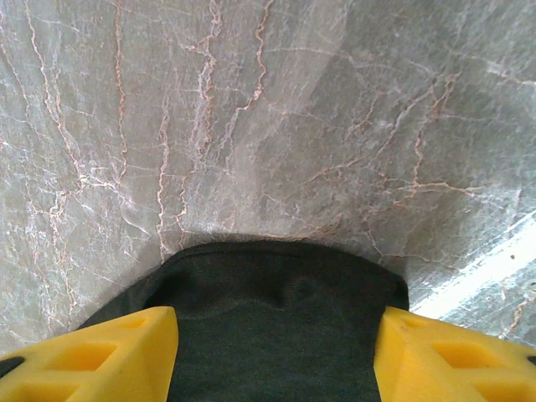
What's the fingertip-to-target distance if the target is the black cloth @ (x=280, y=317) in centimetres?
about 2.3cm
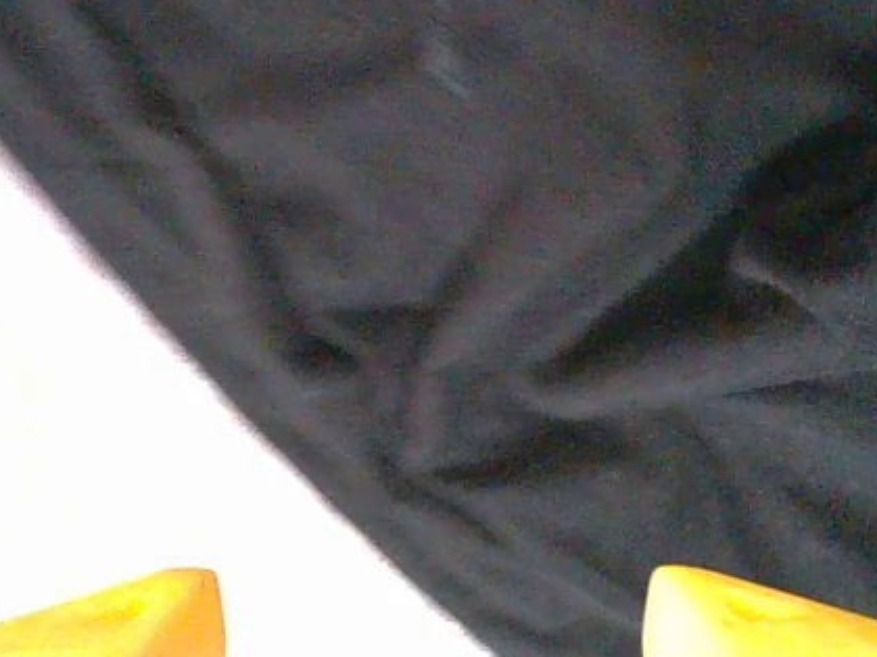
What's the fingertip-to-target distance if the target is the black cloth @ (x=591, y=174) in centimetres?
about 10.4cm
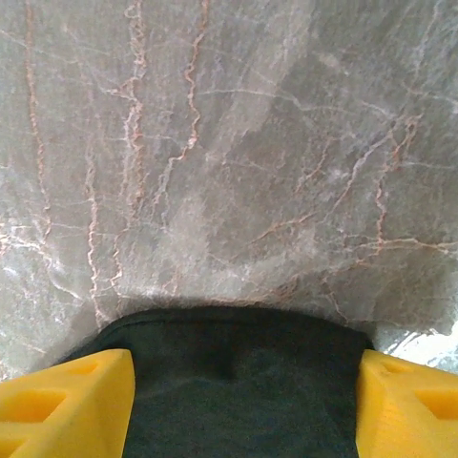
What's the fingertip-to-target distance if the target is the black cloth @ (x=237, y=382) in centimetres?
about 2.5cm
